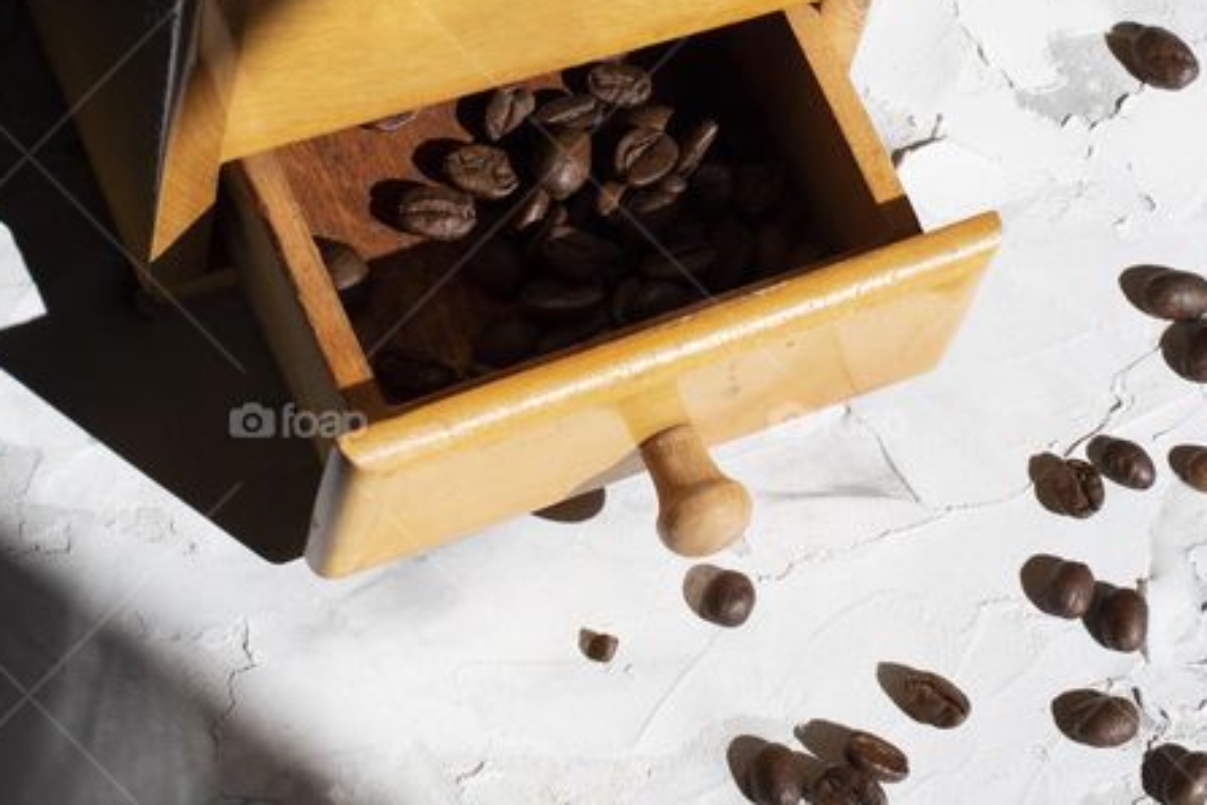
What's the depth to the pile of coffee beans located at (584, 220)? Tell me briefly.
Roughly 0.61 meters.
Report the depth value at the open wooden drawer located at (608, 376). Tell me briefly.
0.56 meters or so.
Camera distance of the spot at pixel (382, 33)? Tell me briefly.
Maybe 0.56 meters.
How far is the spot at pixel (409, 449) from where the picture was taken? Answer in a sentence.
The camera is 0.55 meters from the spot at pixel (409, 449).
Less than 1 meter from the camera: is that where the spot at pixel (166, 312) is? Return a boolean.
True
